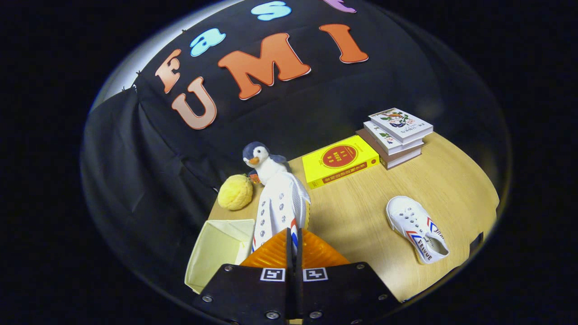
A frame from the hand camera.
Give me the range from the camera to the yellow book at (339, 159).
0.508 meters

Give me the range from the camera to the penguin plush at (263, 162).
0.528 meters

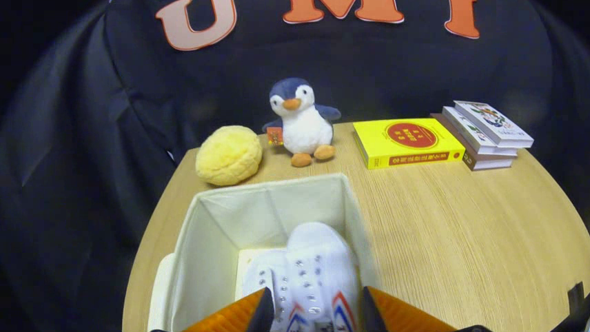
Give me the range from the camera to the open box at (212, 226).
0.286 meters

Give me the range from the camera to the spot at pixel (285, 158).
0.576 meters

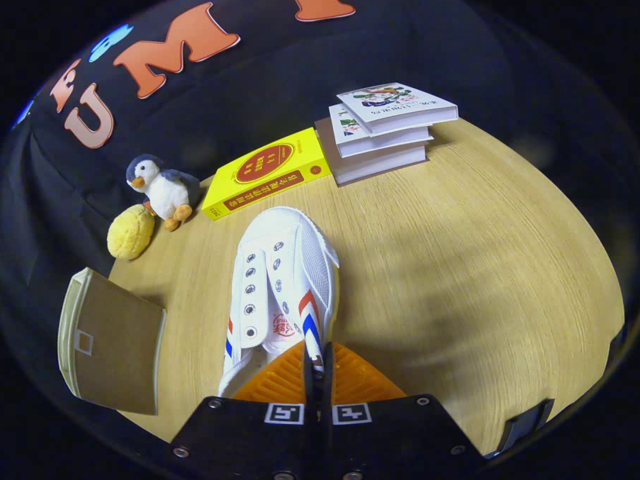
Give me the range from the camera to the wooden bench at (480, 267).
0.199 meters

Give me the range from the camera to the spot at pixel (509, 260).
0.186 meters

